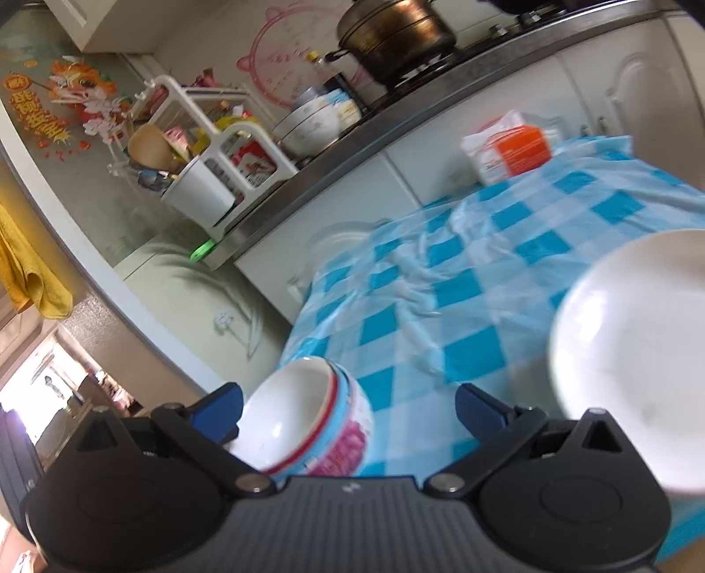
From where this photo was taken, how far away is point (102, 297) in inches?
17.7 in
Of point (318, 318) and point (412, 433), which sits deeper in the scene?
Point (318, 318)
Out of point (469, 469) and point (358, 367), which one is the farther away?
Point (358, 367)
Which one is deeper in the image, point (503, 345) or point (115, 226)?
Point (115, 226)
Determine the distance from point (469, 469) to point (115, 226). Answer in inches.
29.1 in
